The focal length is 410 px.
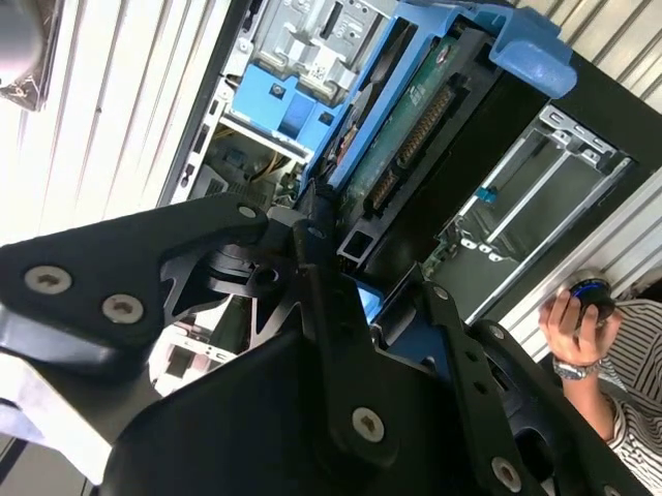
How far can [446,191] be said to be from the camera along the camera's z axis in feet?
0.404

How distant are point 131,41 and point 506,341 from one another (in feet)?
1.643

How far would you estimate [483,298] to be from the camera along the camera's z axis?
436mm

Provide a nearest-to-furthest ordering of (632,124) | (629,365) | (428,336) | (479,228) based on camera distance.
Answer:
(428,336)
(632,124)
(479,228)
(629,365)

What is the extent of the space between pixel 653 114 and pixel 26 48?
59.3 centimetres

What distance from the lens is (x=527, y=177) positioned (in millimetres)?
493

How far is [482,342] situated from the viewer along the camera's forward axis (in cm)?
11.6

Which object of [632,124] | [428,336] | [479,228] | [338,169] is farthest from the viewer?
[479,228]

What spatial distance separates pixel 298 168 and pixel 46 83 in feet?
1.019

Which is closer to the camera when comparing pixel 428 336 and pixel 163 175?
pixel 428 336

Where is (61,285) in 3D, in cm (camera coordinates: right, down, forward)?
(-4.3, 0.6, 6.5)

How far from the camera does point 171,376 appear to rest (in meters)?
0.697

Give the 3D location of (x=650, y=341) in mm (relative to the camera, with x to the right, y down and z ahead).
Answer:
(673, 200, 850)

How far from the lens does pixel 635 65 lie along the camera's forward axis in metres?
0.461

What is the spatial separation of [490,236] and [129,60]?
17.29 inches

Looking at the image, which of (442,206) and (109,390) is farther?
(442,206)

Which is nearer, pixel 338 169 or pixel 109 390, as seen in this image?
pixel 109 390

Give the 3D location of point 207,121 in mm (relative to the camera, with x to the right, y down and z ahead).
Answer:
(-98, -101, 330)

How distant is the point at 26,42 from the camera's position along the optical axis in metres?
0.426

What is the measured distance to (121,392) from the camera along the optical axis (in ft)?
0.212

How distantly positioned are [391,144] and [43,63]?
0.506 m

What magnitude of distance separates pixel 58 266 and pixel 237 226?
0.131 ft

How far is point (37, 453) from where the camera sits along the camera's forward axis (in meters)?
1.453
